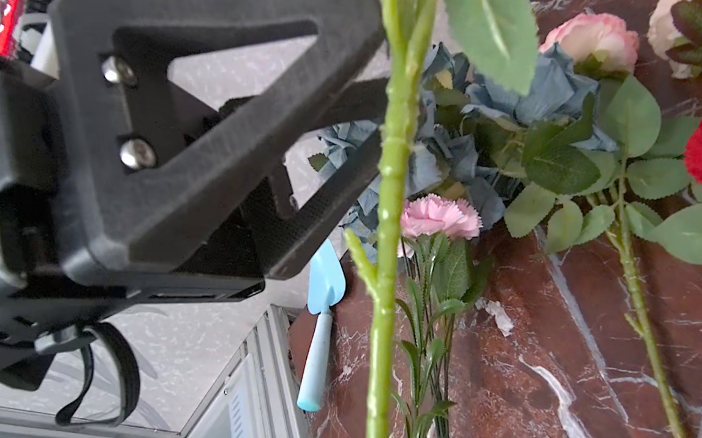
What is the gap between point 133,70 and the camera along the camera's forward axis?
10.9cm

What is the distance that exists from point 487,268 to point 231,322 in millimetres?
415

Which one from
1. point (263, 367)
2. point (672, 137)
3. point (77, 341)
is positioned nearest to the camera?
point (77, 341)

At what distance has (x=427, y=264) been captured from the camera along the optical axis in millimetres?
309

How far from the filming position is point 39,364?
169 millimetres

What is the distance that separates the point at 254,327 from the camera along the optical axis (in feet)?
2.06

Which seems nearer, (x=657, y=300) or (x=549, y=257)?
(x=657, y=300)

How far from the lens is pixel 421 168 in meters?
0.29

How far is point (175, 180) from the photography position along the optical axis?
0.09 m

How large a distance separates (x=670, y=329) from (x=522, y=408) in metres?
0.10

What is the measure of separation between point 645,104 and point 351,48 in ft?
0.85

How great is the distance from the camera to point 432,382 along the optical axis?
11.43 inches

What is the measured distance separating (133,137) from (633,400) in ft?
0.92

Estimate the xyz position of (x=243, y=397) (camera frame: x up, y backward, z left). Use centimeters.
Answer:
(-23.4, -56.8, 14.9)

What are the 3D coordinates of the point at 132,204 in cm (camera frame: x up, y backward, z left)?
(0.3, -9.3, 4.8)

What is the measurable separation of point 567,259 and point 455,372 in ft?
0.40

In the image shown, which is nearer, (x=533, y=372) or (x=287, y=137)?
(x=287, y=137)

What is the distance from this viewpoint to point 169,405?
2.139 ft

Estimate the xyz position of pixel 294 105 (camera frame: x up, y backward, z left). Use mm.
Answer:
(24, -97, 12)

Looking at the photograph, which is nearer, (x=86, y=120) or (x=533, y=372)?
(x=86, y=120)

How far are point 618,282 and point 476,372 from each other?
4.73 inches

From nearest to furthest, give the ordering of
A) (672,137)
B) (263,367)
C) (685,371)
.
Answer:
(685,371), (672,137), (263,367)

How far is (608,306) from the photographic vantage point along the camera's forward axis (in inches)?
10.33
